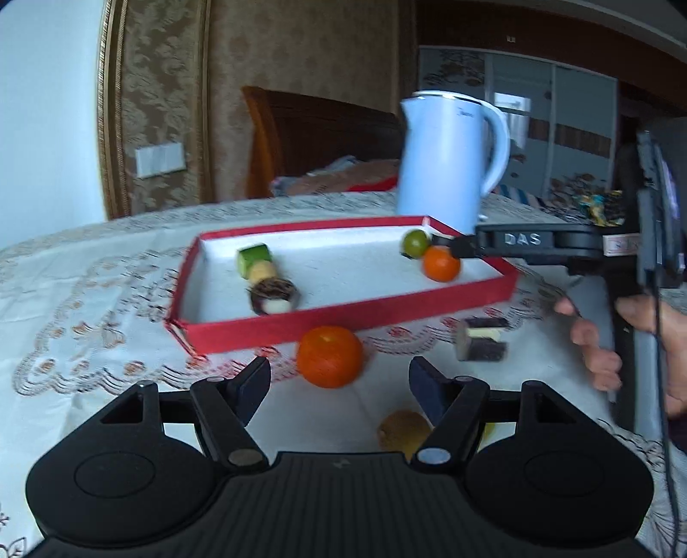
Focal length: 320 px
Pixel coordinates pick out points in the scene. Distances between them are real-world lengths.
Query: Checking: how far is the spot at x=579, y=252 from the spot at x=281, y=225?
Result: That's roughly 12.8 inches.
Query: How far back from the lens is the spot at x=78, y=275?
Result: I'd say 12.9 inches.
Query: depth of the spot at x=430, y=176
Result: Roughly 18.4 inches from the viewpoint.
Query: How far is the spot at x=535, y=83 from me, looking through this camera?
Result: 97.4 inches, roughly.
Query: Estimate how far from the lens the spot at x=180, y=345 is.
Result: The depth is 9.0 inches.
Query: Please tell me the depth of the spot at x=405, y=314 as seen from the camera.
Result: 10.3 inches or so.
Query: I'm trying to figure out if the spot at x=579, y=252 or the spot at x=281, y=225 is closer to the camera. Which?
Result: The closer one is the spot at x=579, y=252.
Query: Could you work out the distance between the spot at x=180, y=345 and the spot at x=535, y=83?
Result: approx 152.7 inches
